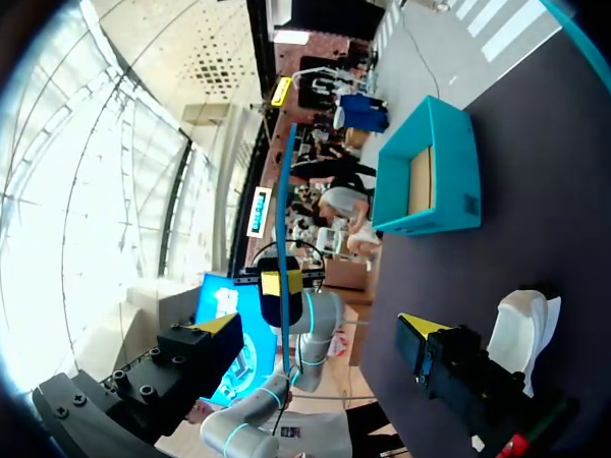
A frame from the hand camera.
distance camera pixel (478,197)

34.9 cm

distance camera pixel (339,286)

303.4 cm

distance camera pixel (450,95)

137.0 cm

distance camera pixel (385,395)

55.1 cm

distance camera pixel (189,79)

435.9 cm

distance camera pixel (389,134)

301.2 cm

